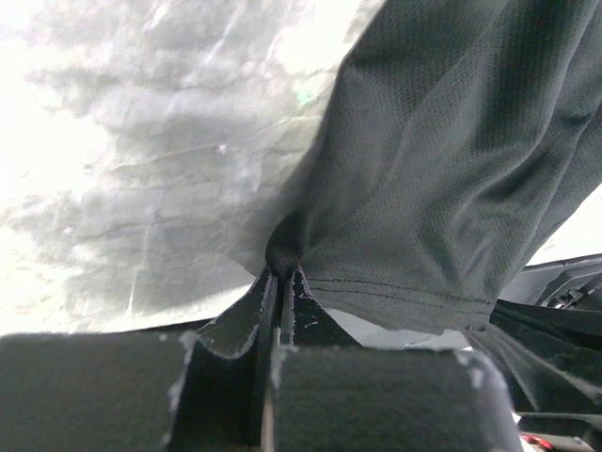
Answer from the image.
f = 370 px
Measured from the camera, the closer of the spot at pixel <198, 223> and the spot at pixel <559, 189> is the spot at pixel <198, 223>.
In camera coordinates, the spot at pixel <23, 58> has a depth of 0.069 m.
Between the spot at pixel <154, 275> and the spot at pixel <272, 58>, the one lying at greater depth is the spot at pixel <154, 275>.
